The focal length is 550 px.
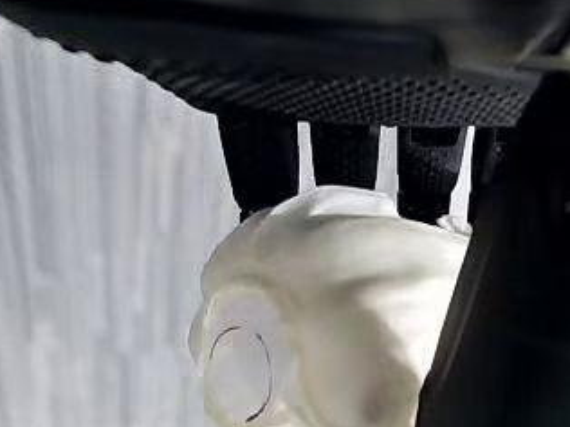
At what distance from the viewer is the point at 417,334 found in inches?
3.90

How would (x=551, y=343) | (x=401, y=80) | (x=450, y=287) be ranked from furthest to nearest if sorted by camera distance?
(x=450, y=287), (x=401, y=80), (x=551, y=343)

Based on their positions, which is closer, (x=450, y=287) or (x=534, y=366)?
(x=534, y=366)

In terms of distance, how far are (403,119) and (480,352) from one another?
0.136 feet

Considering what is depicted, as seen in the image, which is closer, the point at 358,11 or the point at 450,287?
the point at 358,11

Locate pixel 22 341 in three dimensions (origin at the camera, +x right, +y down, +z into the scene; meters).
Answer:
(-0.477, 0.246, 1.125)

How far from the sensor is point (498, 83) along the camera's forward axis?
0.06 meters

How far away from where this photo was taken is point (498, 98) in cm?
7.0

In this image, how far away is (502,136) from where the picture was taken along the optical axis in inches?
3.82

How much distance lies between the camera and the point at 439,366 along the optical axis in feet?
0.20

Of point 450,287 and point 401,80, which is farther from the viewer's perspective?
point 450,287

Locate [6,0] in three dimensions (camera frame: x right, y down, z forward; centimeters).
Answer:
(-2.9, -2.3, 7.1)

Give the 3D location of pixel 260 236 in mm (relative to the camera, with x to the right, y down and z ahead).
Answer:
(-5, 5, 123)

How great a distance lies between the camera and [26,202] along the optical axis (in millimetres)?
1029

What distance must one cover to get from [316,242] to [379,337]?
2.6cm

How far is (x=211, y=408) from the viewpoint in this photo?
11.9 centimetres

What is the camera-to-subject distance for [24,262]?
3.497ft

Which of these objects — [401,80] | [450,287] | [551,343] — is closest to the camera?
[551,343]

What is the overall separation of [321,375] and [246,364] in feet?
0.06

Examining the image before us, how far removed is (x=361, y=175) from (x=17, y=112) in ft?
3.04

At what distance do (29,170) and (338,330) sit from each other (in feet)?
3.29

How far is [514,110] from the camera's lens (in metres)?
0.07

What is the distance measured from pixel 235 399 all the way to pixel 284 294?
0.03 metres
